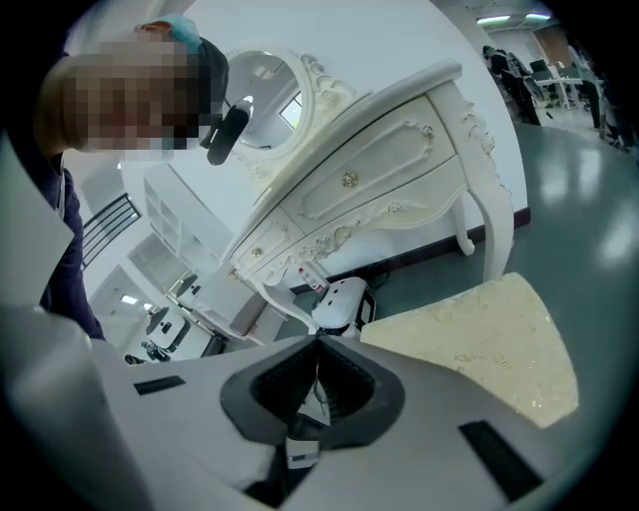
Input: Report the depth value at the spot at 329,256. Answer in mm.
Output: The depth is 988 mm.
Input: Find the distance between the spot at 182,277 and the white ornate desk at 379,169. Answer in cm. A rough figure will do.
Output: 261 cm or so.
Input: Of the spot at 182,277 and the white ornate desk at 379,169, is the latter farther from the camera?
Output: Nope.
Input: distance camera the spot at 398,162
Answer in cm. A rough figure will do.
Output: I'd estimate 21 cm.
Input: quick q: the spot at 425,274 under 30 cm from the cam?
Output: Nope.
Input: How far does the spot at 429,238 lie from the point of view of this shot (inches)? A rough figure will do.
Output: The camera is 26 in from the spot at 429,238.
